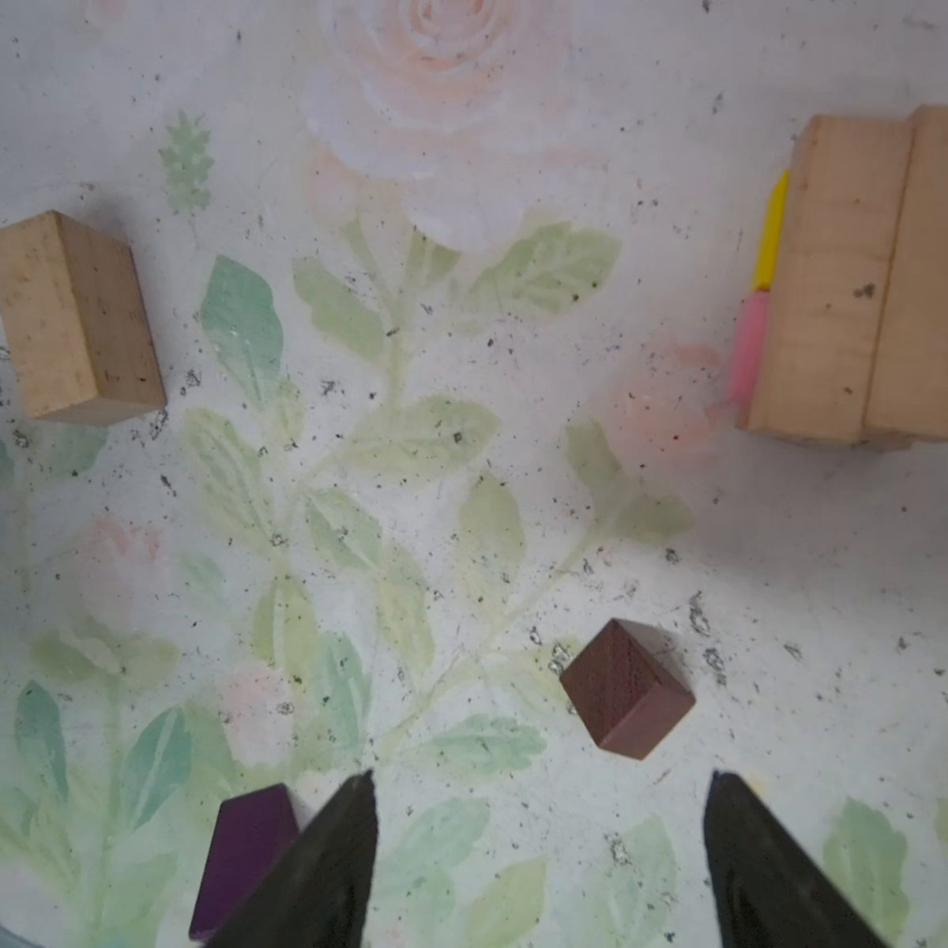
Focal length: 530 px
Operator: Should the end effector go left or right so it's aligned with the tan block located at x=73, y=317?
Robot: Left
Operator: How far are the pincers' tips from the dark-brown block located at x=626, y=700?
Robot: 0.084 m
Operator: How far forward, along the gripper's axis, is the tan block located at x=73, y=317 from the tips of the jaws?
Robot: 0.126 m
